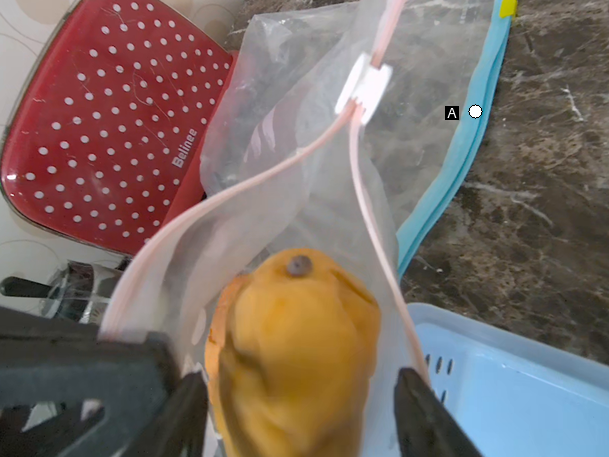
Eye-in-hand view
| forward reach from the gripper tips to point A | 0.171 meters |
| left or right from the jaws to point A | Right |
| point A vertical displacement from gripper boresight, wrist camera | 0.030 meters up |
